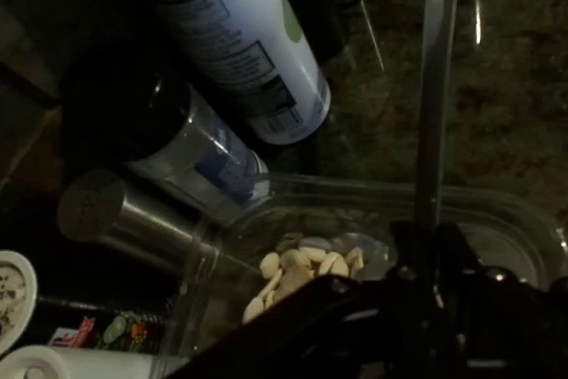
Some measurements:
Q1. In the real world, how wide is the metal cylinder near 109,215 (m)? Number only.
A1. 0.026

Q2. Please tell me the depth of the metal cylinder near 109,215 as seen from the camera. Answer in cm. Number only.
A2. 19.0

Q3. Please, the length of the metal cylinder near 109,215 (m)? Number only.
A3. 0.059

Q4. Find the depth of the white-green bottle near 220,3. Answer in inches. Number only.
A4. 7.1

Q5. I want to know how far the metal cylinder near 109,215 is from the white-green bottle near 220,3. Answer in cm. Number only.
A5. 9.2

